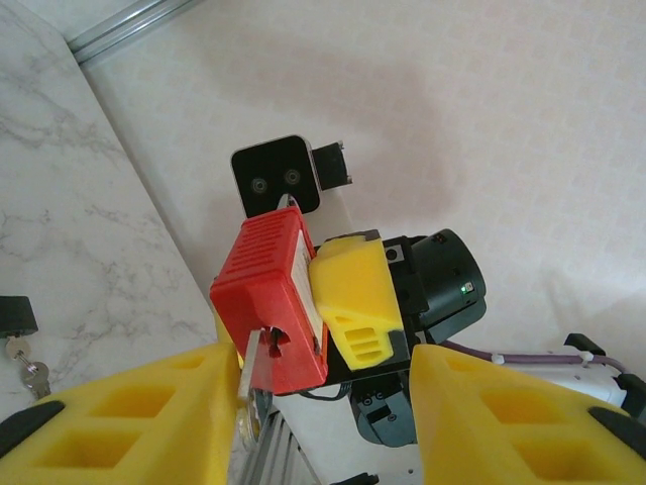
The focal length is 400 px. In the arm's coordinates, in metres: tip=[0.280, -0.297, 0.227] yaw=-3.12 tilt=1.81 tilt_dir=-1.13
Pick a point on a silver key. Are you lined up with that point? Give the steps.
Silver key: pixel (36, 379)
Spot straight below the gripper: (270, 395)
Gap right in the picture ≈ -0.038 m
Gap up in the picture ≈ 0.178 m
Picture right, in the arm's axes = (cos(yaw), sin(yaw)) = (cos(-3.12), sin(-3.12)) = (-1.000, -0.022)
Picture up, in the arm's axes = (-sin(yaw), cos(yaw)) = (0.022, -1.000)
Move = gap right × picture right + gap up × picture up = -0.038 × (-1.000, -0.022) + 0.178 × (0.022, -1.000) = (0.042, -0.177) m
New position = tip + move = (0.280, -0.297) + (0.042, -0.177) = (0.322, -0.474) m
Length of the move = √(0.042² + (-0.177)²) = 0.182 m
Lined up (within 0.02 m)? 0.182 ≥ 0.02, so no
